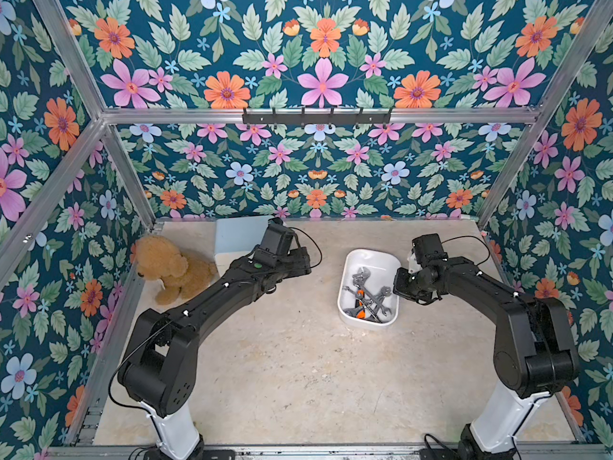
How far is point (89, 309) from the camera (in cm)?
94.2
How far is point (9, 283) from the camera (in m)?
0.69
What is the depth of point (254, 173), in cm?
112.4
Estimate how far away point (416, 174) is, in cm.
113.5
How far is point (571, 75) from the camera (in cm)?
85.0
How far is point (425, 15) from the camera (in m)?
0.78
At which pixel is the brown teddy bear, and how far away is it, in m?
(154, 257), 0.897 m
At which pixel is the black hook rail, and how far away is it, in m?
(274, 119), 0.948 m
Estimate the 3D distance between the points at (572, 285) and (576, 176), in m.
0.27
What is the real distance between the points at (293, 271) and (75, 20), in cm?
75.3
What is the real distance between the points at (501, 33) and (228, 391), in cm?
107.4
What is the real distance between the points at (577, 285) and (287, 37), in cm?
92.7
